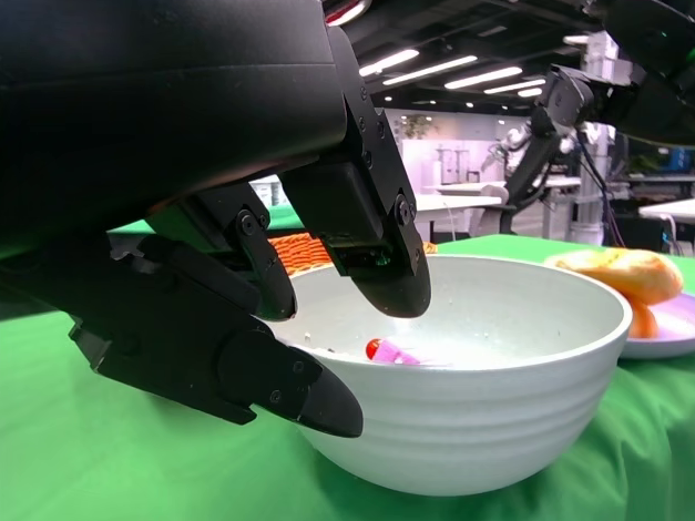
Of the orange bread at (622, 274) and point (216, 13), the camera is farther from the orange bread at (622, 274).
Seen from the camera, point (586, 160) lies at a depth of 2407 mm.
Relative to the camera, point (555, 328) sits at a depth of 272 mm.
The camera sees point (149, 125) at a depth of 70 mm.
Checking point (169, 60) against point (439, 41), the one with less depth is point (169, 60).
